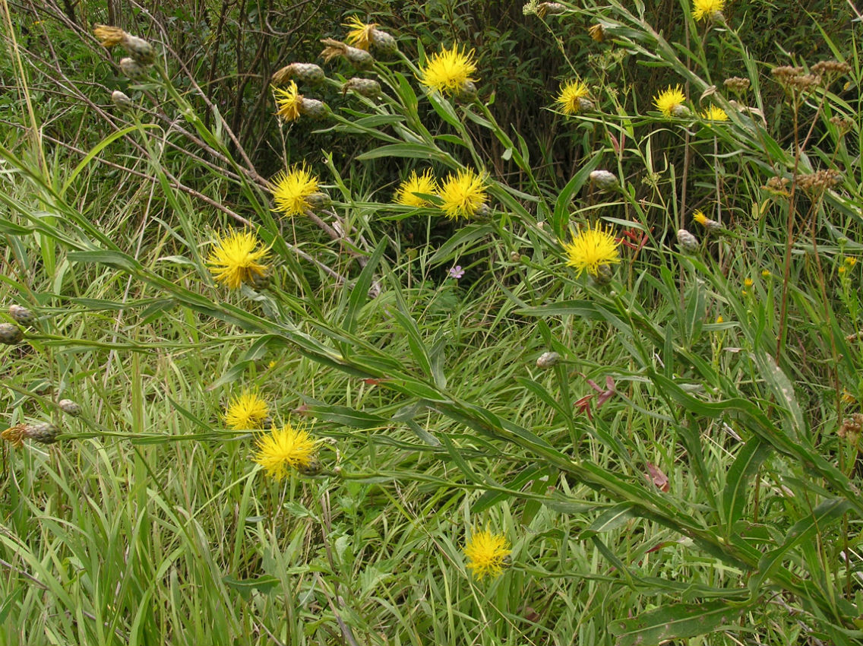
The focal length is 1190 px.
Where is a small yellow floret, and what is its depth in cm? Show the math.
Position in the image: (286, 451)
Opposite edges: (254, 460), (317, 441)
Apparent span = √((317 - 254)² + (460 - 441)²) = 66 px
Real span ≈ 3.7 cm
Distance = focal length × real span / apparent span = 1190 × 3.7 / 66 = 66.7 cm
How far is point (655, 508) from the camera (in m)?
0.659
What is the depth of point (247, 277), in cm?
62.5
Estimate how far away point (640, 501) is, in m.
0.653
